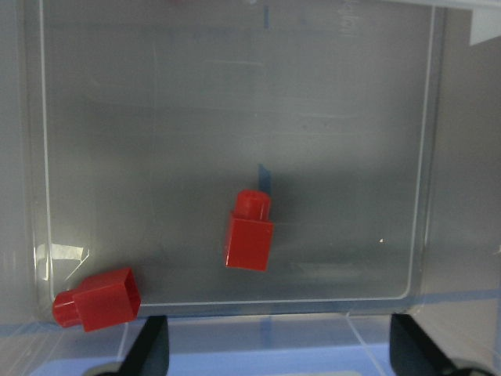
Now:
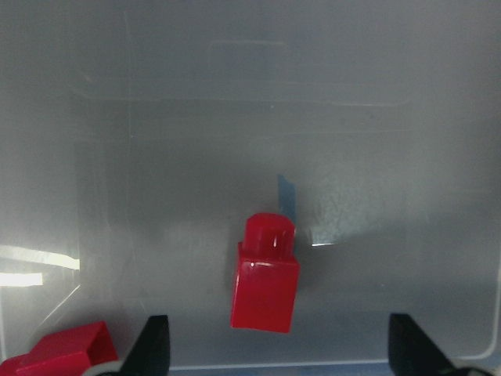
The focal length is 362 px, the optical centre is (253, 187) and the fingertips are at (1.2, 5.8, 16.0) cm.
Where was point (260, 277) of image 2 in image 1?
[246, 231]
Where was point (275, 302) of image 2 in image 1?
[257, 249]
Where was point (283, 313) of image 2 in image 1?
[262, 256]
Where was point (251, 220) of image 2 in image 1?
[240, 194]
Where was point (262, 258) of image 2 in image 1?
[248, 218]
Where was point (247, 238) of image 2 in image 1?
[237, 206]
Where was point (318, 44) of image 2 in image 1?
[289, 70]
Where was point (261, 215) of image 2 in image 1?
[247, 191]
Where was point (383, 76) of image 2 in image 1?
[334, 96]
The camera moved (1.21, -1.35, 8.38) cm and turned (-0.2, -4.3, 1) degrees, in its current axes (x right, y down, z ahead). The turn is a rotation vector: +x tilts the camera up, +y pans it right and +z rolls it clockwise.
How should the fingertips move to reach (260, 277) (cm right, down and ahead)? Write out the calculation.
Same point in image 1: (246, 231)
Lens distortion: small
With the camera's turn undone = (246, 231) rotated by (0.2, 4.3, -1) degrees = (274, 230)
Parallax in y = 230 − 277 = -47 px
Pixels from centre = 230 − 187 = 43 px
Depth = (focal length × move down − pixels from centre × move ahead) ÷ parallax = (362 × (-1.35) − 43 × 8.38) ÷ (-47) = (-488.7 − 360.34) ÷ (-47) = -849.04 ÷ (-47) = 18.1 cm
Right of the camera = (x − centre x) × depth ÷ focal length = (260 − 253) × 18.1 ÷ 362 = 0.4 cm
Down from the camera = (y − centre y) × depth ÷ focal length = (277 − 187) × 18.1 ÷ 362 = 4.5 cm
Offset = (right, down, depth) − fingertips = (0.4, 4.5, 18.1) − (1.2, 5.8, 16.0) = (-0.8, -1.3, 2.1) cm
If I closed now, would that point be between the fingertips? no
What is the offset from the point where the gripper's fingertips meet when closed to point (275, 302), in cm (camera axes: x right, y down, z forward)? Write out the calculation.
Same point in image 1: (257, 249)
Lens distortion: small
With the camera's turn undone = (257, 249) rotated by (0.2, 4.3, -1) degrees = (285, 248)
Parallax in y = 248 − 302 = -54 px
Pixels from centre = 248 − 187 = 61 px
Depth = (focal length × move down − pixels from centre × move ahead) ÷ parallax = (362 × (-1.35) − 61 × 8.38) ÷ (-54) = (-488.7 − 511.18) ÷ (-54) = -999.88 ÷ (-54) = 18.5 cm
Right of the camera = (x − centre x) × depth ÷ focal length = (275 − 253) × 18.5 ÷ 362 = 1.1 cm
Down from the camera = (y − centre y) × depth ÷ focal length = (302 − 187) × 18.5 ÷ 362 = 5.9 cm
Offset = (right, down, depth) − fingertips = (1.1, 5.9, 18.5) − (1.2, 5.8, 16.0) = (-0.1, 0.1, 2.5) cm
If I closed now, would that point be between the fingertips? no
